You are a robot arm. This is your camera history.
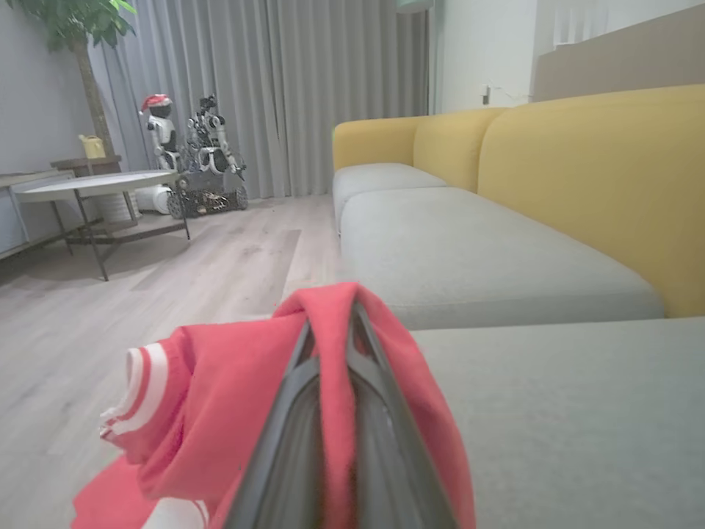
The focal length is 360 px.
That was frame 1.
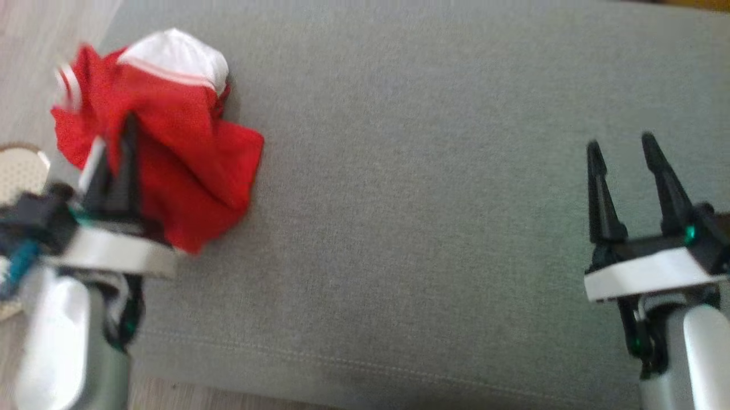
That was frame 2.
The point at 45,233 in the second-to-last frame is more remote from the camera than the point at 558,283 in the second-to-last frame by 4 ft.
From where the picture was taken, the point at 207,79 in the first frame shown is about 11 ft away.
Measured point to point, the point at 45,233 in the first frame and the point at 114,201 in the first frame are 3 ft apart.
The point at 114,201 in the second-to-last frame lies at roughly 9 ft from the camera.
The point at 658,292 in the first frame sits 2 ft from the camera.
